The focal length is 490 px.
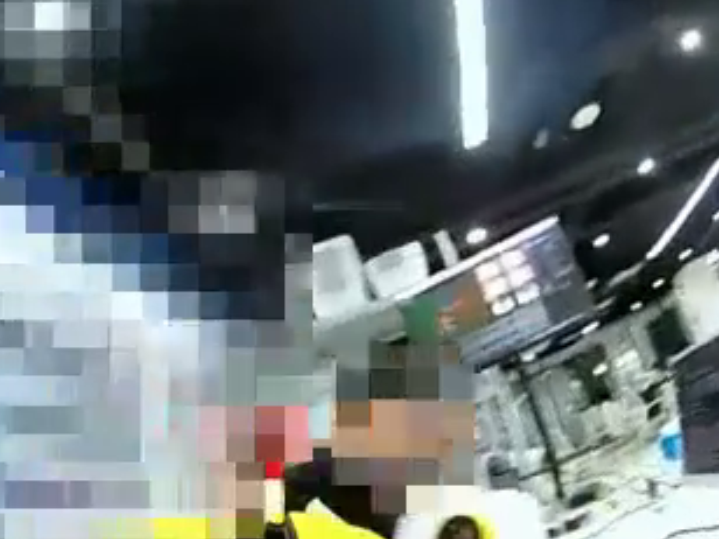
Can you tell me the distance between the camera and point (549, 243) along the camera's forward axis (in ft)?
5.331

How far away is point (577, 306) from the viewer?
61.03 inches

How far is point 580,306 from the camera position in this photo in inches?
61.00

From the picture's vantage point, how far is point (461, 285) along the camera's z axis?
5.630 feet

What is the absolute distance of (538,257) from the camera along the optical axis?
64.22 inches
